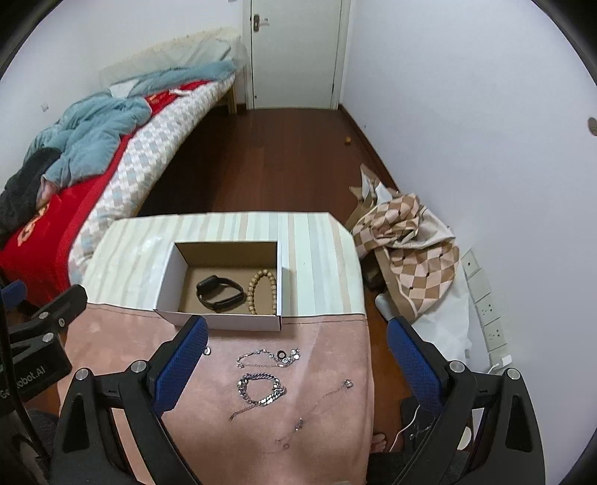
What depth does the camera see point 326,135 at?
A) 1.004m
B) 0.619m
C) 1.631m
C) 1.631m

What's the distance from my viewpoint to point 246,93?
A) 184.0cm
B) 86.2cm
A) 184.0cm

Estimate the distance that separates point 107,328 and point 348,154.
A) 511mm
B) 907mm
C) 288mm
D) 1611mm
D) 1611mm

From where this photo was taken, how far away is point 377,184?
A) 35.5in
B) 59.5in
A) 35.5in

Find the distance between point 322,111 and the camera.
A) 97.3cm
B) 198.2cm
B) 198.2cm

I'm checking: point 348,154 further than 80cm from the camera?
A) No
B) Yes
B) Yes

